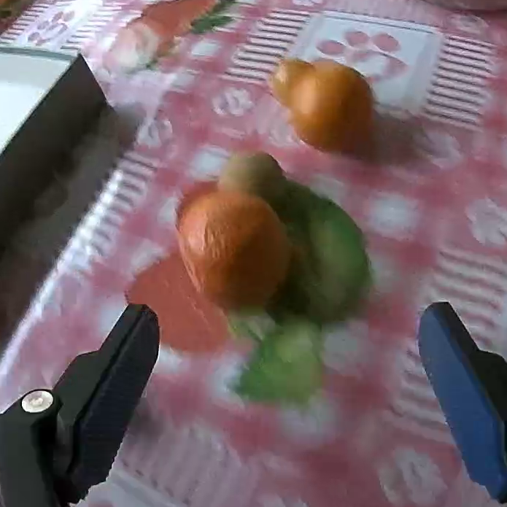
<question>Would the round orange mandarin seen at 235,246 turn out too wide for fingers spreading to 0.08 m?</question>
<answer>No.</answer>
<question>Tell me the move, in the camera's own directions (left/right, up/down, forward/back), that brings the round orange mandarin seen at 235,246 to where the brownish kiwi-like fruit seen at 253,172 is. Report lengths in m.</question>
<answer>right by 0.003, up by 0.024 and forward by 0.030</answer>
